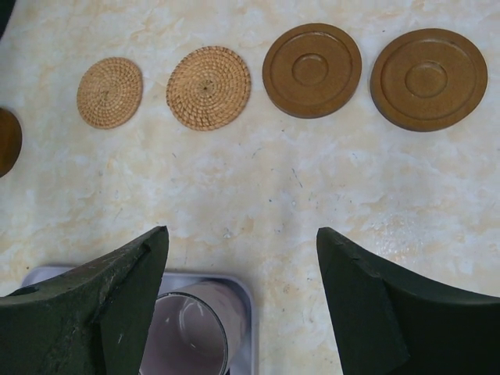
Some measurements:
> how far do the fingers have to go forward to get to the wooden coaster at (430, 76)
21.4cm
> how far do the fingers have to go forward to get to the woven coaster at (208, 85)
25.5cm
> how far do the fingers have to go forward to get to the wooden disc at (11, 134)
25.3cm
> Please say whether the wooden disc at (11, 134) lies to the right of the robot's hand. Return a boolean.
false
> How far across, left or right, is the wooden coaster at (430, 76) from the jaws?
right: 19.3cm
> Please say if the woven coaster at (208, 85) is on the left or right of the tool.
left
